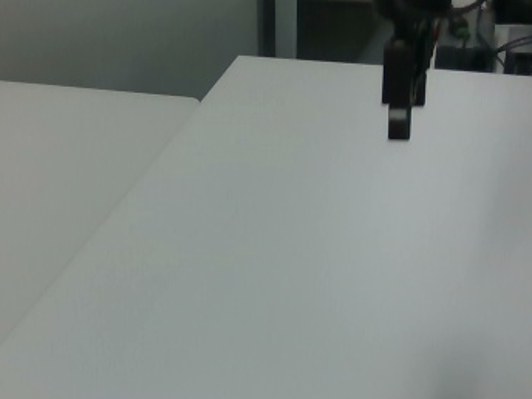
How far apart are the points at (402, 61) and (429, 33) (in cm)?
7.9
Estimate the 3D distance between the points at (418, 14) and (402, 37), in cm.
2.6
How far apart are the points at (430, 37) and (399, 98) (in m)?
0.087
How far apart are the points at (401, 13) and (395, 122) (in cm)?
10.5
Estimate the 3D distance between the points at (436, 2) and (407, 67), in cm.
6.8
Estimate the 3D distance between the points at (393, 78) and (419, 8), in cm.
6.8
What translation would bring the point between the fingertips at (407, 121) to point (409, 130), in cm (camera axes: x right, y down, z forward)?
-1.0, 1.9, -4.7
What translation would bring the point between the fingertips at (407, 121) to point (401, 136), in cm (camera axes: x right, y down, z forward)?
-1.7, 2.5, -4.6
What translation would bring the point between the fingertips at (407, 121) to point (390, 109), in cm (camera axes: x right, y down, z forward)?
-2.9, -0.2, -5.2
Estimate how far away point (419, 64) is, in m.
0.920
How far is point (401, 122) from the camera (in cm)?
93.5
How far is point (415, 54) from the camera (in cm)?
91.8
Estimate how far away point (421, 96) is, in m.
1.016
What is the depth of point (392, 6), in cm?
89.8
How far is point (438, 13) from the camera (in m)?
0.897
